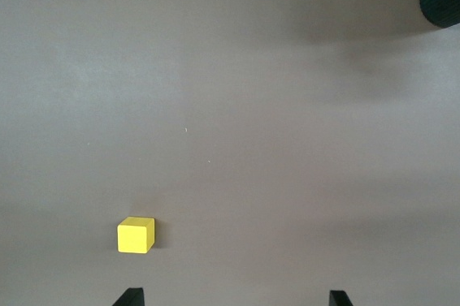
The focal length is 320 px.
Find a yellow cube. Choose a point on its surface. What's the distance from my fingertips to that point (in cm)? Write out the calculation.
Where the fingertips would meet: pixel (239, 298), depth ≈ 16.4 cm
Yellow cube: pixel (136, 231), depth ≈ 52.9 cm
Ahead = object depth - fingertip depth = 52.9 - 16.4 = 36.5 cm
Right of the fingertips ≈ -19.8 cm
Down from the fingertips ≈ 2.1 cm
Distance = sqrt(ahead^2 + right^2 + down^2) = sqrt(36.5^2 + (-19.8)^2 + 2.1^2) = 41.6 cm
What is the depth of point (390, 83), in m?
0.542
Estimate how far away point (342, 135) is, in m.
0.558
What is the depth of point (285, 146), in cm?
55.9
